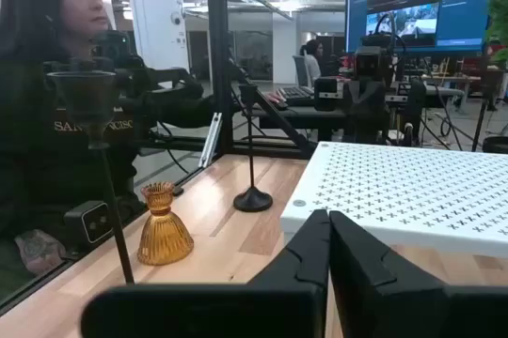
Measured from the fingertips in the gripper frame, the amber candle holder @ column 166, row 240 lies 17.5 centimeters left, 15.7 centimeters down and 22.6 centimeters forward.
